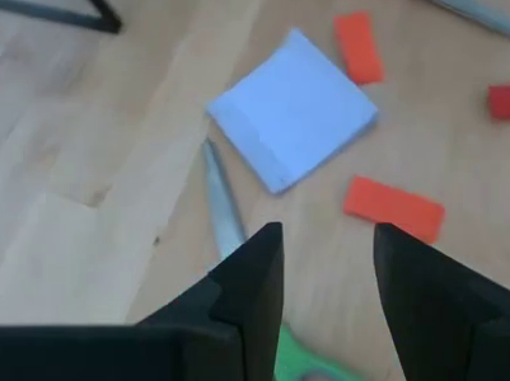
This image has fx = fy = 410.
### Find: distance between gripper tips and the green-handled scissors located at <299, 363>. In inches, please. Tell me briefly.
About 4.3 inches straight-line.

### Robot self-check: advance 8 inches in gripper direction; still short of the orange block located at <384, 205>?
No.

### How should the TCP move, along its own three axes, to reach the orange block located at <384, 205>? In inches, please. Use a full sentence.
It's 1.5 inches to the right, 1.3 inches down and 3.9 inches forward in the gripper's frame.

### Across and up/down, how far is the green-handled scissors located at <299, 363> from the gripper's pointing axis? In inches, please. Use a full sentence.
Move the gripper 0.3 inches to the left and 3.7 inches down.

